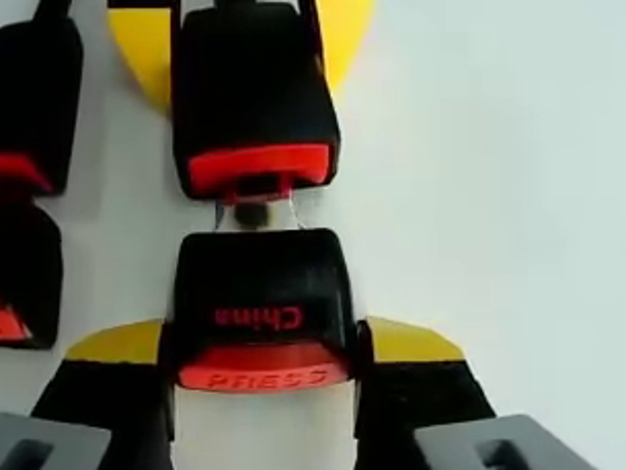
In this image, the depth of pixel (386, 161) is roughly 6.4in.
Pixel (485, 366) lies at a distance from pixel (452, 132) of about 3.7in.
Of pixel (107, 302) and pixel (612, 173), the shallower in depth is pixel (107, 302).
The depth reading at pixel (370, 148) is 6.4in.
